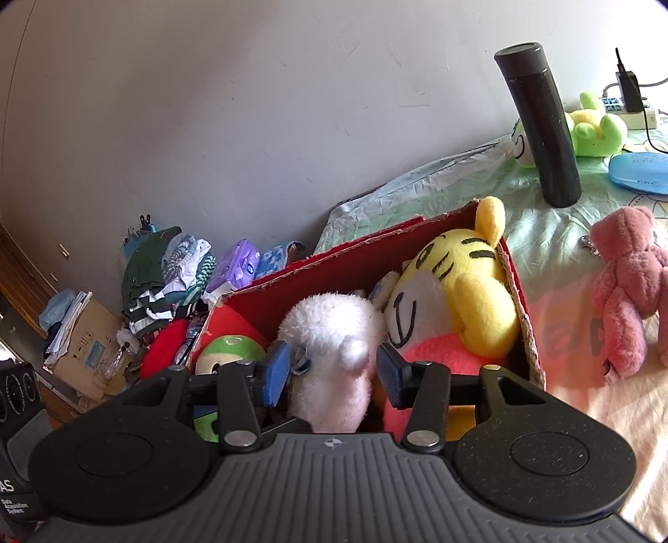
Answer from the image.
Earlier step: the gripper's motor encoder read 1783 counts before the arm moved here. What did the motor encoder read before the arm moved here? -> The motor encoder read 1783 counts.
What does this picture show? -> A black gripper faces a box of soft toys, with a covered surface holding more items on the right and a pile of clothes and cardboard on the left.
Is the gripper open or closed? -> It is open.
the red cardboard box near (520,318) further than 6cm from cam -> Yep
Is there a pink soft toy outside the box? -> Yes, on the right.
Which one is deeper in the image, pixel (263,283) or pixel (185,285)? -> Pixel (185,285)
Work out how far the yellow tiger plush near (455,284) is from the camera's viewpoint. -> About 15.3cm
